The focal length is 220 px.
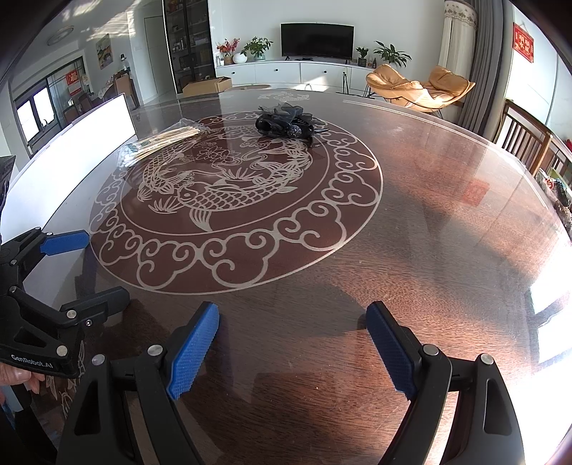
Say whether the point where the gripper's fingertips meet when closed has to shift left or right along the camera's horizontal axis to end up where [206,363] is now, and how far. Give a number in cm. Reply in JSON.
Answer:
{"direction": "left", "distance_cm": 4.6}

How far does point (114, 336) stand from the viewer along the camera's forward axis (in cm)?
10.3

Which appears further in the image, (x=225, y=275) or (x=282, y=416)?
(x=225, y=275)

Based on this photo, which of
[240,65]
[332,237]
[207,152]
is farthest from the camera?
[240,65]

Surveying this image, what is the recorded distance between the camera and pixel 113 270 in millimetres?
135

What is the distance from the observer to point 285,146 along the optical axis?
23.3cm

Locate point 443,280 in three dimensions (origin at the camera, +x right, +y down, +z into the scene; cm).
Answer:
(10.8, 2.4, 12.6)

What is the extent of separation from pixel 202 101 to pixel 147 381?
56.0 cm

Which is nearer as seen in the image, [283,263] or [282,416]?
[282,416]

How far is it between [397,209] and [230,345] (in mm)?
162

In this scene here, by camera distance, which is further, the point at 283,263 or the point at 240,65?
the point at 240,65

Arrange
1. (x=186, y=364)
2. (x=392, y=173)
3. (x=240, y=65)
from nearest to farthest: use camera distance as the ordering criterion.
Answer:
(x=186, y=364), (x=392, y=173), (x=240, y=65)

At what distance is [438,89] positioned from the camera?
3.909ft

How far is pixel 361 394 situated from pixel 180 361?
0.284 ft

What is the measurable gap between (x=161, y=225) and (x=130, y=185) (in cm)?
10.9

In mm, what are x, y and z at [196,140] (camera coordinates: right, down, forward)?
(-131, -146, 261)

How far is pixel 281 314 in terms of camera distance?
0.118 metres

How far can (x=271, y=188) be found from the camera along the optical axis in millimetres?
185

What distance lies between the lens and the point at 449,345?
0.098 metres

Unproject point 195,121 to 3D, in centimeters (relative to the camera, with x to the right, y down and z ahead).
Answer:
(-16.9, -22.0, 31.8)

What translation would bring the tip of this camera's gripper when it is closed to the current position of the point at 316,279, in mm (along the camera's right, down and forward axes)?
(15, -16, 2)

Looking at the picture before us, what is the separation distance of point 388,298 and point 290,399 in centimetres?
8.0

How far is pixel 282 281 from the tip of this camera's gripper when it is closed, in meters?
0.016

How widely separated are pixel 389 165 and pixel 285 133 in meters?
0.126

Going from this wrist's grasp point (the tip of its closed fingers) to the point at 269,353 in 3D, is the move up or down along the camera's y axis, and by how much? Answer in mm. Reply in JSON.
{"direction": "down", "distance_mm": 19}

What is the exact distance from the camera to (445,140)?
279 millimetres

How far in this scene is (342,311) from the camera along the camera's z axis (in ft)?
0.388
